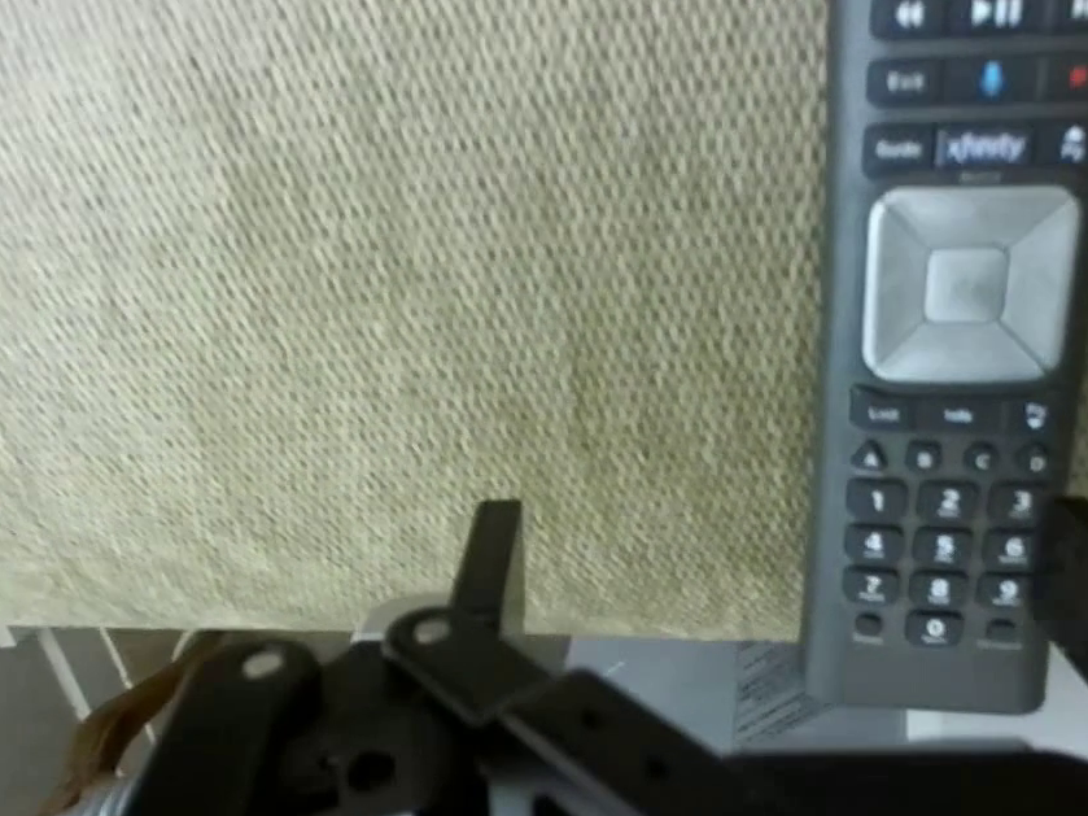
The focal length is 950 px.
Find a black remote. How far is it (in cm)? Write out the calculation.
Location: (981, 21)
Endpoints: (823, 314), (1085, 324)
Size in the image = sqrt((1085 - 823)^2 + (324 - 314)^2) = 262 px
Real size: about 4.8 cm
Depth = focal length * real size / size in the image = 950 * 4.8 / 262 = 17.4 cm
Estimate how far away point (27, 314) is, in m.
0.225
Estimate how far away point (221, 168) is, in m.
0.204
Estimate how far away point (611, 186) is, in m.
0.190
